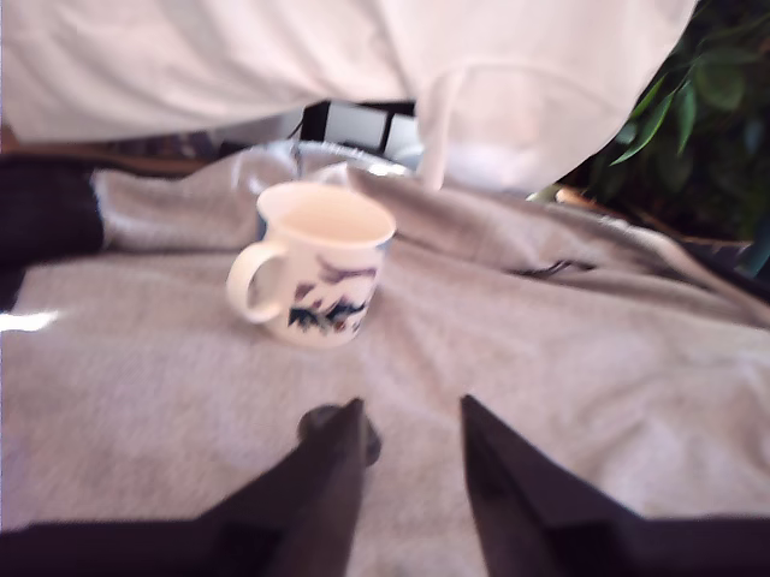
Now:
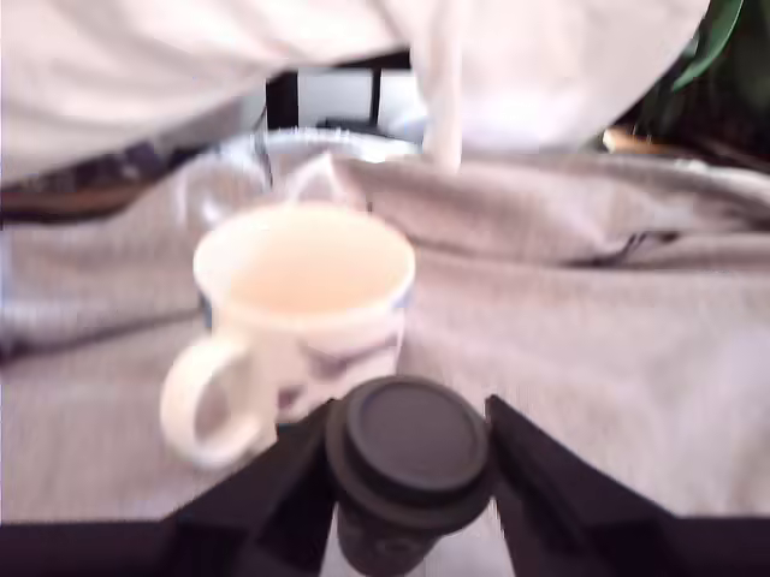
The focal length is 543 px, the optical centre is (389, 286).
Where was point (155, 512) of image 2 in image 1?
[209, 341]
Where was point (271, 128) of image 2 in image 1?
[304, 139]
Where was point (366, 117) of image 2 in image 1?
[376, 146]
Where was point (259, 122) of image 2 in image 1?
[293, 134]
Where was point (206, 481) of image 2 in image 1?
[239, 336]
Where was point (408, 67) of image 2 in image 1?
[412, 115]
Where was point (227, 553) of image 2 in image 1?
on the gripper
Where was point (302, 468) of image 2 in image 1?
on the gripper
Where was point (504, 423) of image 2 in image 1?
on the gripper
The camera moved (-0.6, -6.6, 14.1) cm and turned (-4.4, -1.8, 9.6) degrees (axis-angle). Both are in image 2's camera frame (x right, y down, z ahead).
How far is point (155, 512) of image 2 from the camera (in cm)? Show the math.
In image 1: (209, 341)
Lens distortion: small
Corrected for the turn = (209, 341) rotated by (4.4, 1.8, -9.6) degrees = (237, 326)
Disparity in y = 326 - 512 = -186 px
Pixels from centre = 326 - 286 = 40 px
Depth = (focal length * move down - pixels from centre * move ahead) / disparity = (543 * (-6.6) - 40 * 14.1) / (-186) = (-3583.8 - 564) / (-186) = -4147.8 / (-186) = 22.3 cm
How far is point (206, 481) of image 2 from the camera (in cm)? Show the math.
In image 1: (239, 336)
Lens distortion: small
Corrected for the turn = (239, 336) rotated by (4.4, 1.8, -9.6) degrees = (265, 317)
Disparity in y = 317 - 481 = -164 px
Pixels from centre = 317 - 286 = 31 px
Depth = (focal length * move down - pixels from centre * move ahead) / disparity = (543 * (-6.6) - 31 * 14.1) / (-164) = (-3583.8 - 437.1) / (-164) = -4020.9 / (-164) = 24.5 cm
